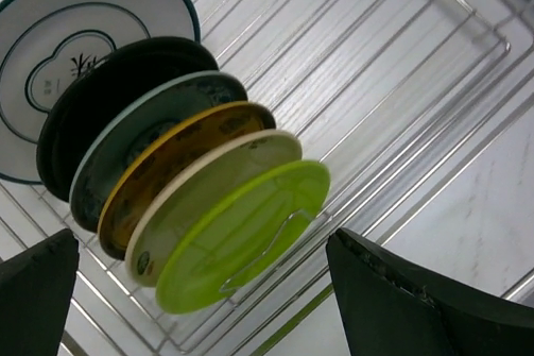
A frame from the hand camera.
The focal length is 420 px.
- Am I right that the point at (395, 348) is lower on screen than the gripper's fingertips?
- yes
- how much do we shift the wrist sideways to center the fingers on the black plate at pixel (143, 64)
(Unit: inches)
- 1.3 inches to the left
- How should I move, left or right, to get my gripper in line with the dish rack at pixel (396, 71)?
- right
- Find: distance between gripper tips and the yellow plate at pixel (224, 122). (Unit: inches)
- 4.3 inches
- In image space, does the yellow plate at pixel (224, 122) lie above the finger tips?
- yes
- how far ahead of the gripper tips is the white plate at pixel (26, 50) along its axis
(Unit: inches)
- 4.7 inches
